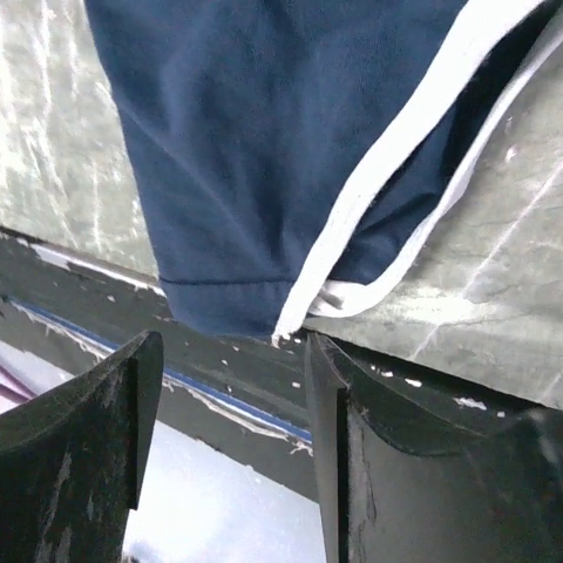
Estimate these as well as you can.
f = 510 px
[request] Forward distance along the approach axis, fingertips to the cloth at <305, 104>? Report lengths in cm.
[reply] 4 cm
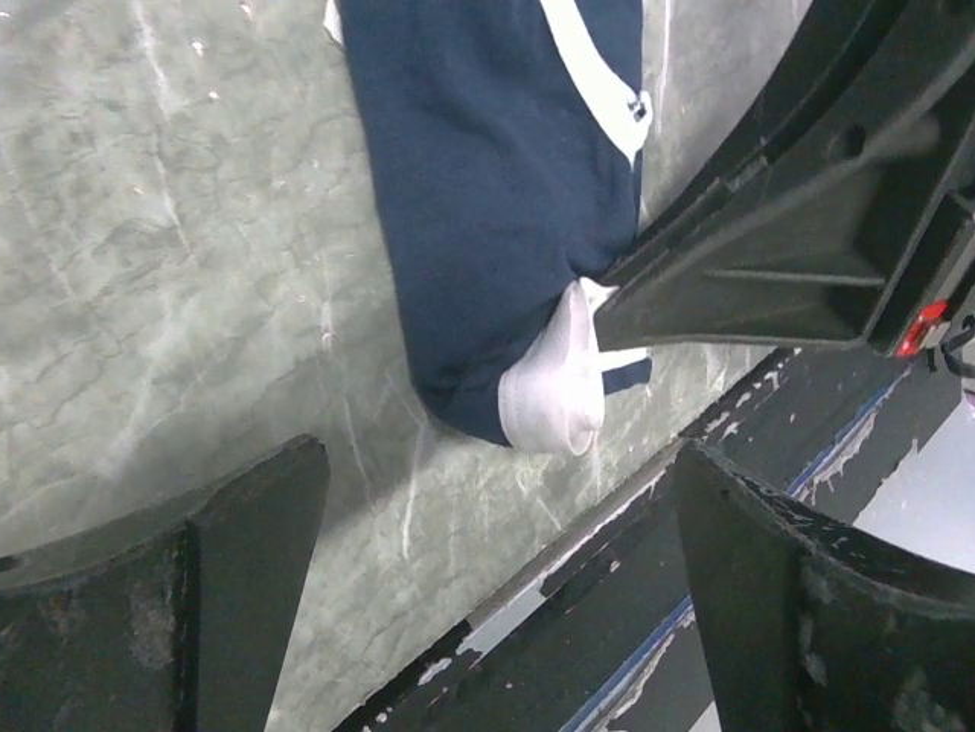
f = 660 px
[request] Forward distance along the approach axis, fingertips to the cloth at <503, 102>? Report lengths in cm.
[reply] 8 cm
